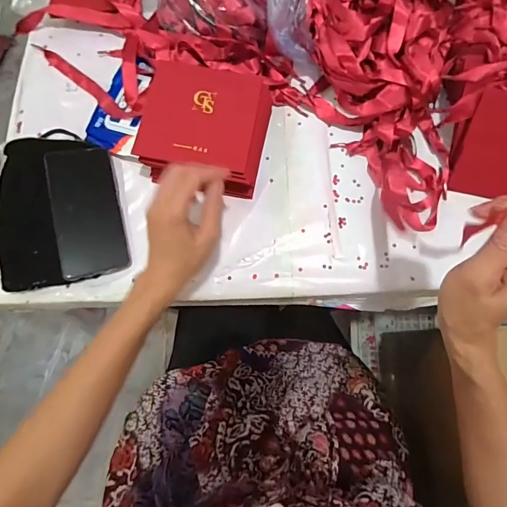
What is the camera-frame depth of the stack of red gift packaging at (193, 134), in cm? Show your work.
Opposite edges: (142, 112), (266, 137)
Actual span across the line of sight: about 17.1 cm
Apparent span = sqrt((266 - 142)^2 + (137 - 112)^2) = 126 px
Focal length: about 380 px
Distance from the camera = focal length * actual span / apparent span = 380 * 17.1 / 126 = 51.6 cm
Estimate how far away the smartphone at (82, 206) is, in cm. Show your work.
Opposite edges: (74, 148), (97, 277)
Actual span across the line of sight: about 16.6 cm
Apparent span = sqrt((97 - 74)^2 + (277 - 148)^2) = 131 px
Distance from the camera = focal length * actual span / apparent span = 380 * 16.6 / 131 = 48.2 cm
